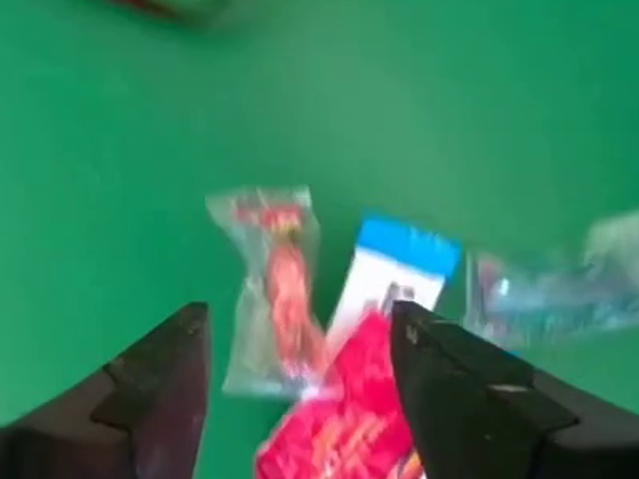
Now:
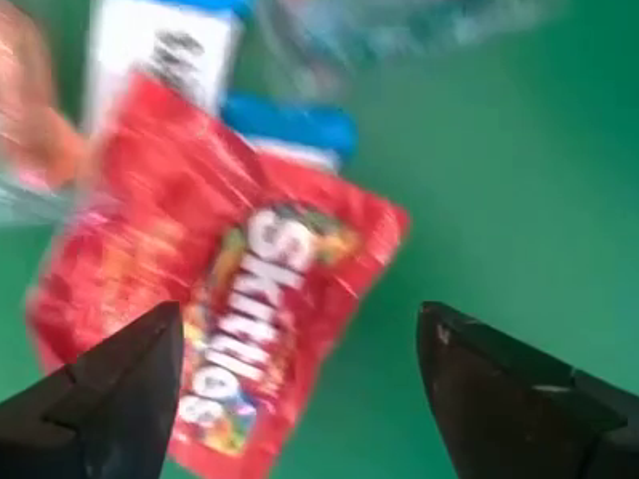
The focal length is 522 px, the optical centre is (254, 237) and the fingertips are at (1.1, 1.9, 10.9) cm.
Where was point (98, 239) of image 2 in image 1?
[318, 413]
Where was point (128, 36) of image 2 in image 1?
[369, 282]
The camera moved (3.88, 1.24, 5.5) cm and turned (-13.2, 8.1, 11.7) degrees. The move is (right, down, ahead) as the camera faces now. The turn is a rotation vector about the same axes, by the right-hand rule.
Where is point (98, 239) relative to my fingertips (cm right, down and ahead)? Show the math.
Match in image 1: (318, 413)
Lens distortion: small
Without the rotation = (318, 413) rotated by (13.2, -8.1, -11.7) degrees = (263, 278)
Shift in x = 263 - 98 = 165 px
Pixels from centre = 263 - 254 = 9 px
Depth = (focal length * move right - pixels from centre * move ahead) / shift = (522 * 3.88 - 9 * 5.5) / 165 = (2025.36 - 49.5) / 165 = 1975.86 / 165 = 12.0 cm
Right of the camera = (x - centre x) * depth / focal length = (98 - 254) * 12.0 / 522 = -3.6 cm
Down from the camera = (y - centre y) * depth / focal length = (239 - 237) * 12.0 / 522 = 0.0 cm
Offset = (right, down, depth) - fingertips = (-3.6, 0.0, 12.0) - (1.1, 1.9, 10.9) = (-4.7, -1.9, 1.1) cm
Between the fingers? no
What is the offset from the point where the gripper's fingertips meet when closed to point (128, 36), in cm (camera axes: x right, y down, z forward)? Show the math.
Match in image 1: (369, 282)
Lens distortion: small
Without the rotation = (369, 282) rotated by (13.2, -8.1, -11.7) degrees = (289, 145)
Shift in x = 289 - 128 = 161 px
Pixels from centre = 289 - 254 = 35 px
Depth = (focal length * move right - pixels from centre * move ahead) / shift = (522 * 3.88 - 35 * 5.5) / 161 = (2025.36 - 192.5) / 161 = 1832.86 / 161 = 11.4 cm
Right of the camera = (x - centre x) * depth / focal length = (128 - 254) * 11.4 / 522 = -2.8 cm
Down from the camera = (y - centre y) * depth / focal length = (36 - 237) * 11.4 / 522 = -4.4 cm
Offset = (right, down, depth) - fingertips = (-2.8, -4.4, 11.4) - (1.1, 1.9, 10.9) = (-3.9, -6.3, 0.5) cm
Between the fingers? no
